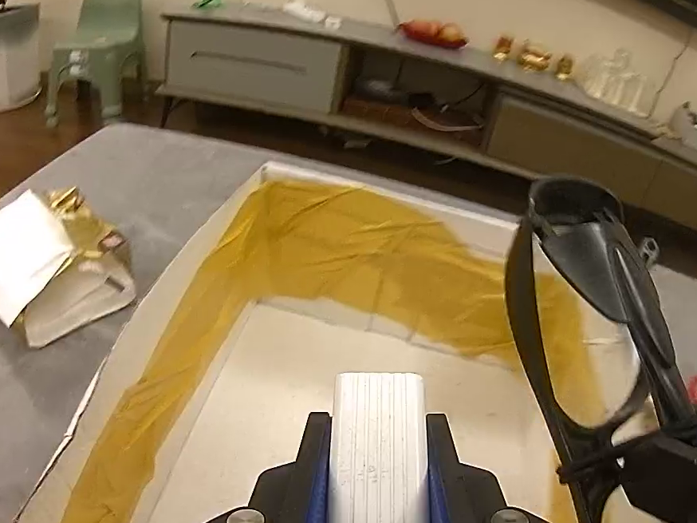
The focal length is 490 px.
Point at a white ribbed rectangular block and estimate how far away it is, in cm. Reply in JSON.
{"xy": [377, 485], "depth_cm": 9.4}
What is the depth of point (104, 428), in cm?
17.5
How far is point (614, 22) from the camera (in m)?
1.41
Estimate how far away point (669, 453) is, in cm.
8.9
